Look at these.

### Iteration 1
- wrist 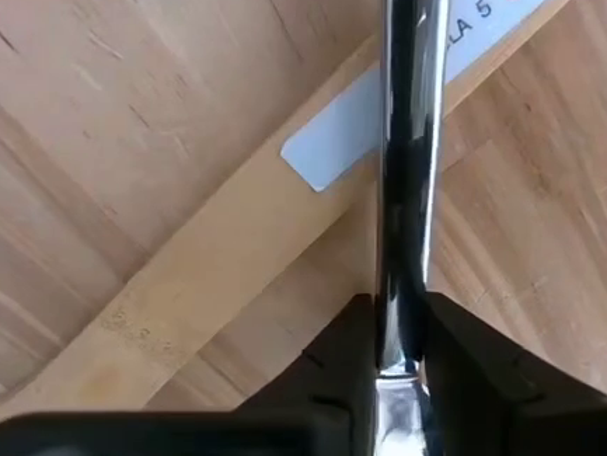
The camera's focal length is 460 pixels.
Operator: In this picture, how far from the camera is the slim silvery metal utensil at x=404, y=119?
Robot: around 82 millimetres
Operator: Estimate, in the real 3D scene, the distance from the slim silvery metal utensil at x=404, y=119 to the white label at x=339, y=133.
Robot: around 15 millimetres
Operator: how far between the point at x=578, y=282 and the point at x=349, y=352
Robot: around 61 millimetres

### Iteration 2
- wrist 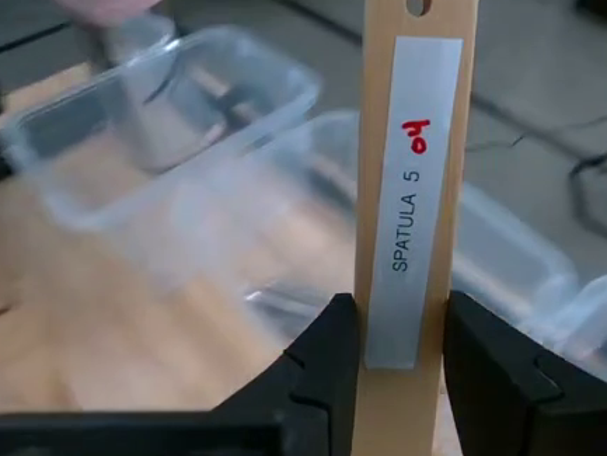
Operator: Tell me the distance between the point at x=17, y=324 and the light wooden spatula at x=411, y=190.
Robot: around 514 millimetres

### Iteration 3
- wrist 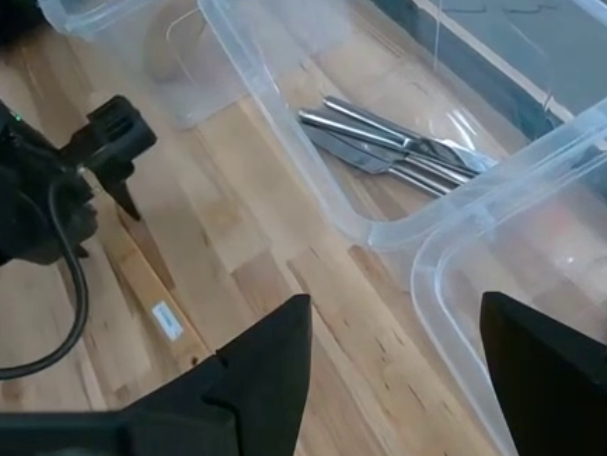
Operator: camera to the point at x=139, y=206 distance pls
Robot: around 455 millimetres

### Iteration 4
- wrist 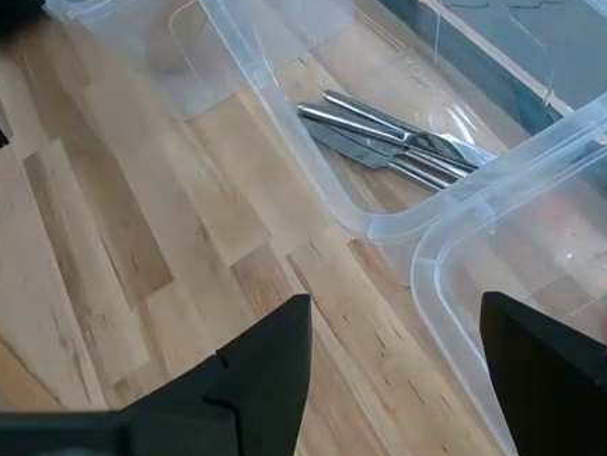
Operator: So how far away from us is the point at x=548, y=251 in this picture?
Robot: around 324 millimetres
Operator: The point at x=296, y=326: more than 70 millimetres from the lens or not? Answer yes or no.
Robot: yes
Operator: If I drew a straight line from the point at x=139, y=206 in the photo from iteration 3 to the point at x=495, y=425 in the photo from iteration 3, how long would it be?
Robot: around 382 millimetres
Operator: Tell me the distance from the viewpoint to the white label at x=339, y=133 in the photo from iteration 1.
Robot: around 92 millimetres
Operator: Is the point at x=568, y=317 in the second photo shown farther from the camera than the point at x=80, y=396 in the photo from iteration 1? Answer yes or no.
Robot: yes
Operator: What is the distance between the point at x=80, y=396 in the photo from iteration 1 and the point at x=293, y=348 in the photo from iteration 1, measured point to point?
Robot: around 51 millimetres
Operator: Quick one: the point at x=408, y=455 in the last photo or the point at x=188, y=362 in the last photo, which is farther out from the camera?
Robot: the point at x=188, y=362 in the last photo
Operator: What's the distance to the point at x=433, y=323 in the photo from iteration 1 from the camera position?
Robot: around 89 millimetres
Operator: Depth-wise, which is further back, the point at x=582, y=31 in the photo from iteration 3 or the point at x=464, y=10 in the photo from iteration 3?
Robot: the point at x=464, y=10 in the photo from iteration 3
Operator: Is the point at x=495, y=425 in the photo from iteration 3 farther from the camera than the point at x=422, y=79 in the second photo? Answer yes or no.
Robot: yes
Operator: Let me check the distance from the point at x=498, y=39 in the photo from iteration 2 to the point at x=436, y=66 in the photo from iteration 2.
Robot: around 2613 millimetres
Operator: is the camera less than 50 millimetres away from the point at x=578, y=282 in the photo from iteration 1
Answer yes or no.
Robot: no
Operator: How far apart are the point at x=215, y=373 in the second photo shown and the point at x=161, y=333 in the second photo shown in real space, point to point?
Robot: around 74 millimetres
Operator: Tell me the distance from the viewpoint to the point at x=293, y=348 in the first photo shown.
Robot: around 110 millimetres
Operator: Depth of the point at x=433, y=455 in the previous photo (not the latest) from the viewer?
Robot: around 290 millimetres
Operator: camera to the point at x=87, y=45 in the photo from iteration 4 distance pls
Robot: around 582 millimetres
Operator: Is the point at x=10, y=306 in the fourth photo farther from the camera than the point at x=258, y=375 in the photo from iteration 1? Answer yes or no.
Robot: yes
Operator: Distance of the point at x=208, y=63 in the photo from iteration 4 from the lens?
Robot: around 438 millimetres
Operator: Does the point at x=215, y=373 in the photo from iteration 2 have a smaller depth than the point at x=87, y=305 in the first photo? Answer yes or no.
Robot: no
